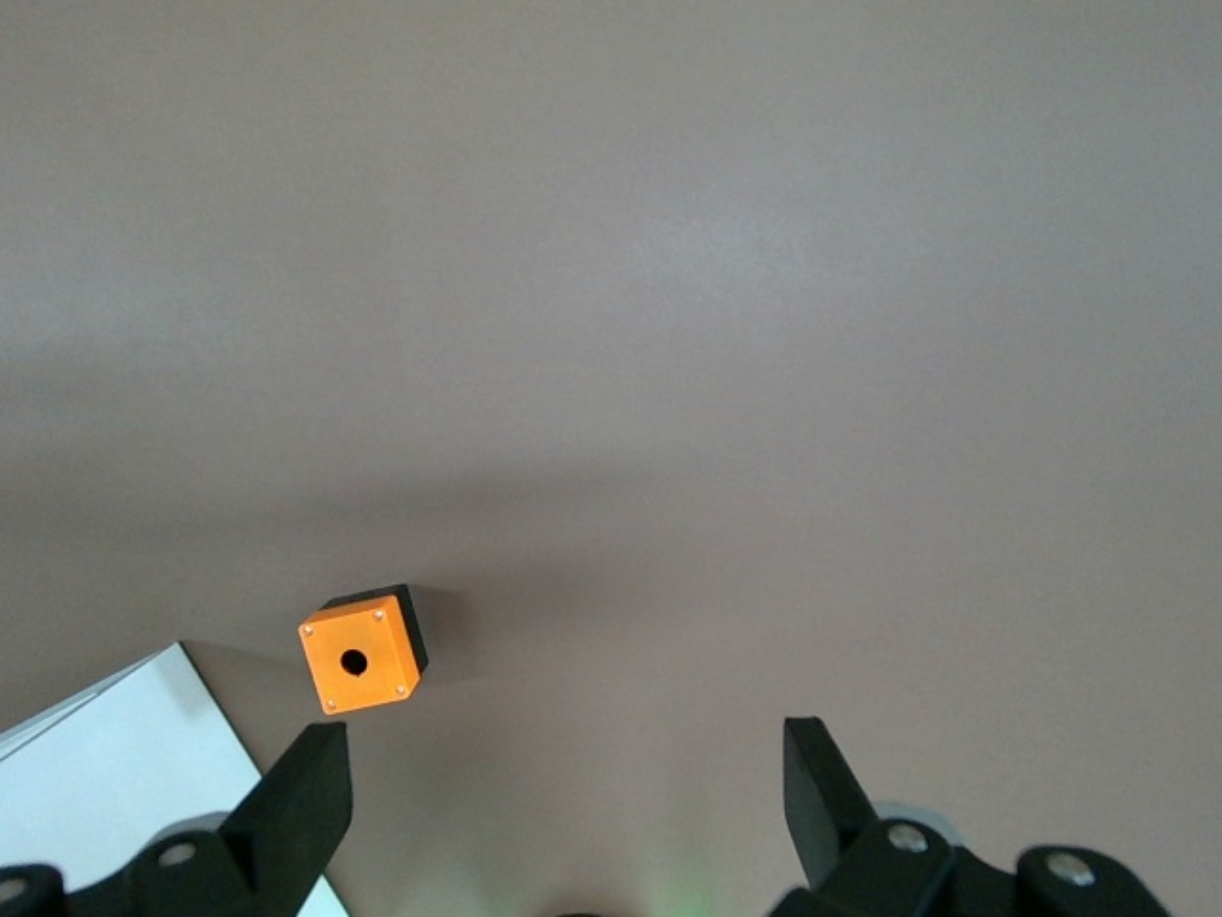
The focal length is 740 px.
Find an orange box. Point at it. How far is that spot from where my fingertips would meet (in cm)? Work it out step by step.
Where the fingertips would meet: pixel (567, 730), depth ~ 16.4 cm
Orange box: pixel (363, 640), depth ~ 58.2 cm
Forward = object depth - fingertip depth = 58.2 - 16.4 = 41.8 cm
Right of the fingertips ~ -18.8 cm
Down from the fingertips ~ 8.2 cm
Straight-line distance = sqrt(forward**2 + right**2 + down**2) = sqrt(41.8**2 + (-18.8)**2 + 8.2**2) = 46.6 cm
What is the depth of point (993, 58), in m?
0.560
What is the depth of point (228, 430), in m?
0.620
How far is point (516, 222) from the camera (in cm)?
58.8
